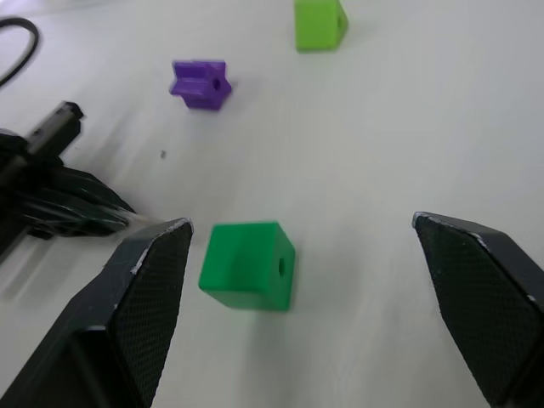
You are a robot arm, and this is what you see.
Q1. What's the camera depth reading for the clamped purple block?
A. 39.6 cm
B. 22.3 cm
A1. B.

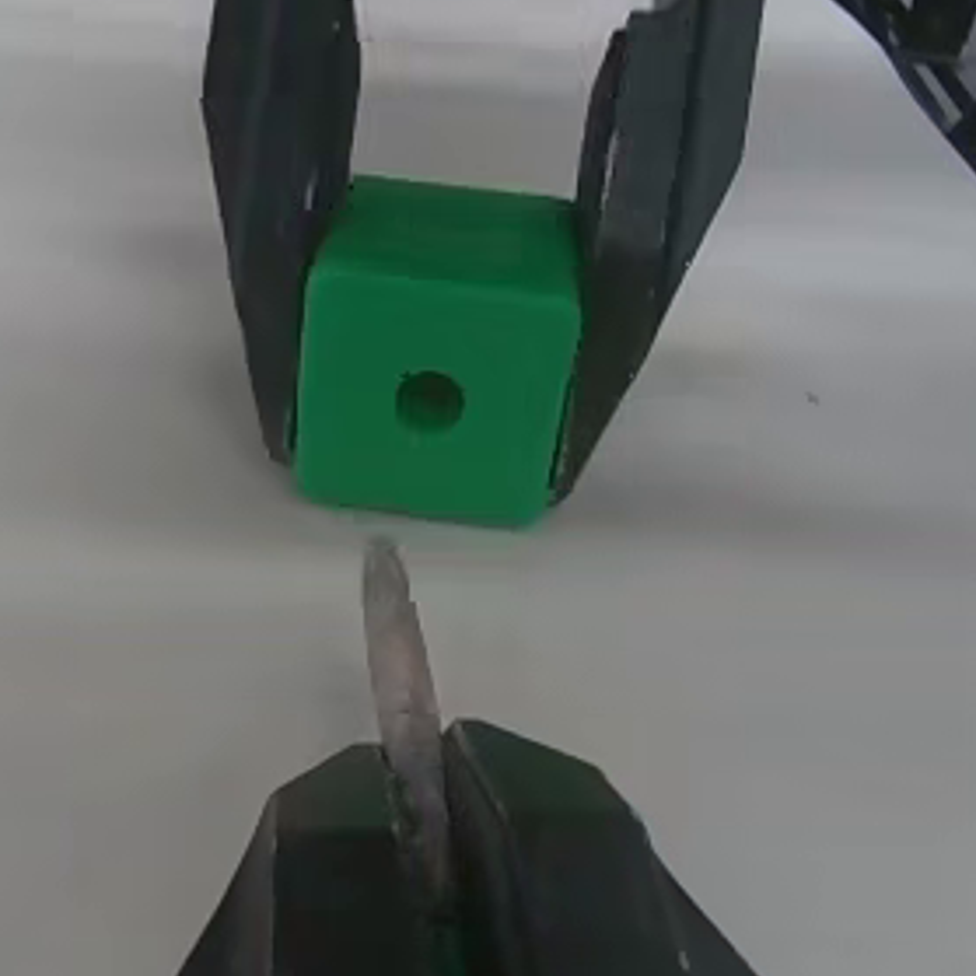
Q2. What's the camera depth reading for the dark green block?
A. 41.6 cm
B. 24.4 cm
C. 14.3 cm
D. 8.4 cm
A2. C.

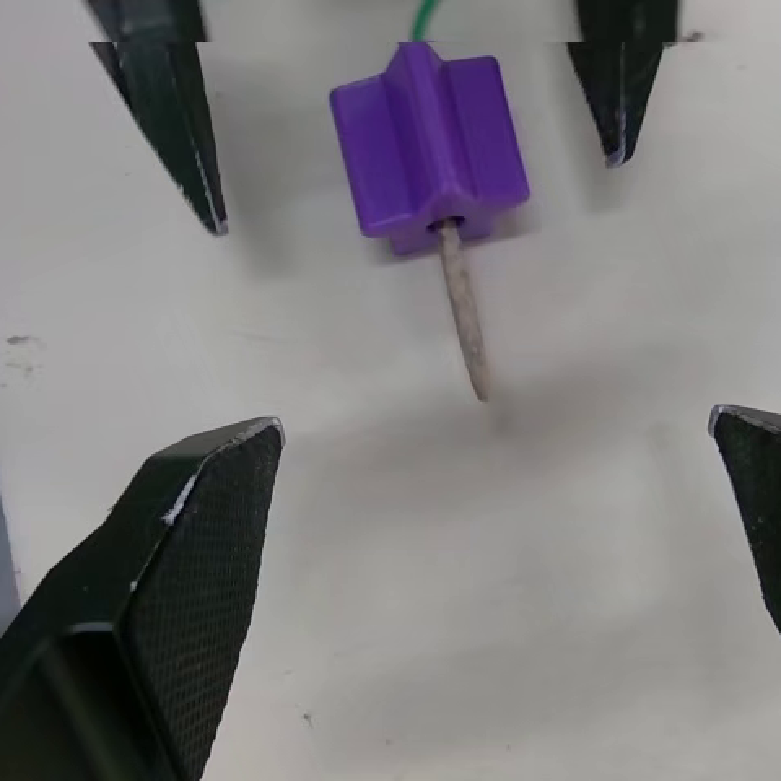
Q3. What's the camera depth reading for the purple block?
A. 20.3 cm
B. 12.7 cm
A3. B.

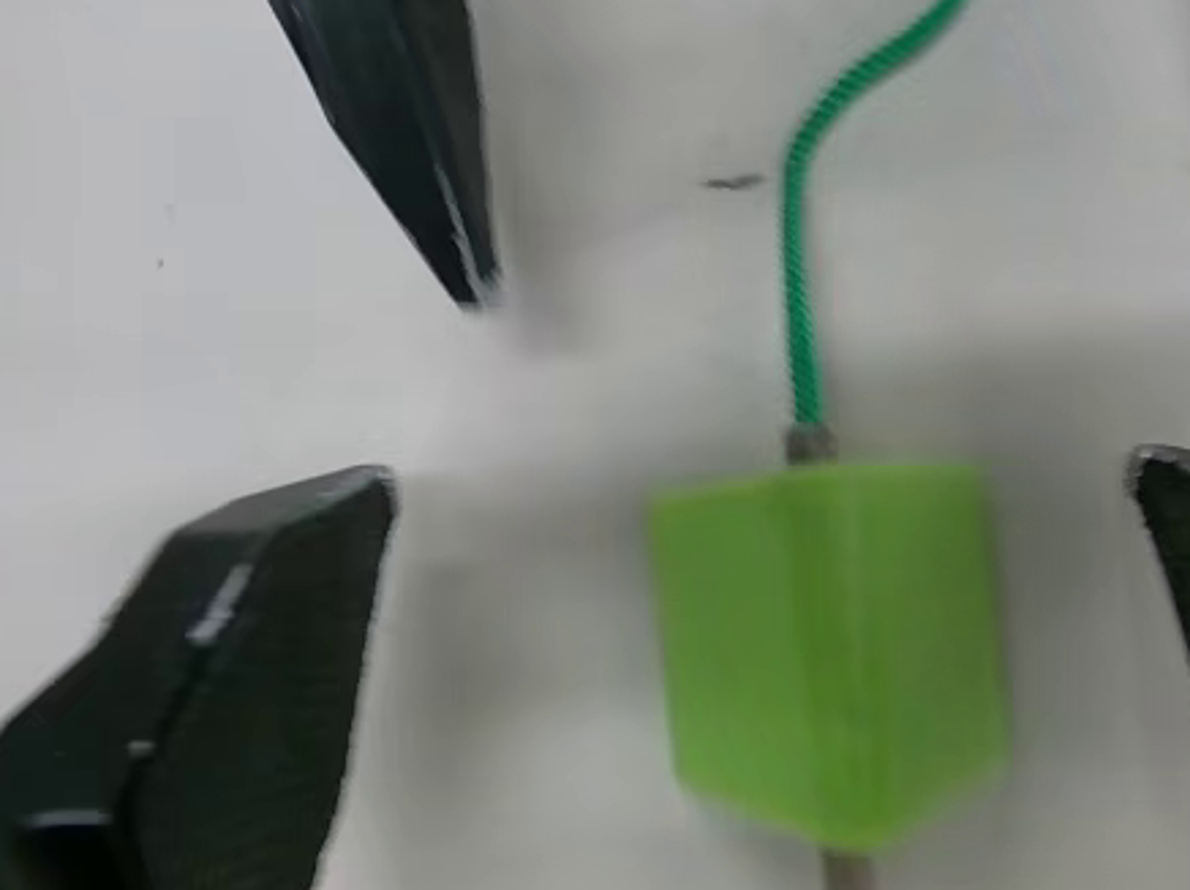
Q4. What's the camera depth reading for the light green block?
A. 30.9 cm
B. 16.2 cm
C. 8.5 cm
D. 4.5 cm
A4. C.

